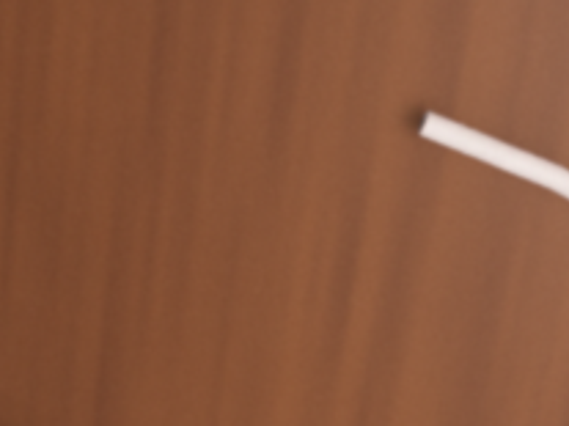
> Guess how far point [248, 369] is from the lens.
0.226 m.
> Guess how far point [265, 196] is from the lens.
0.217 m.
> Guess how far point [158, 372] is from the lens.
0.226 m.
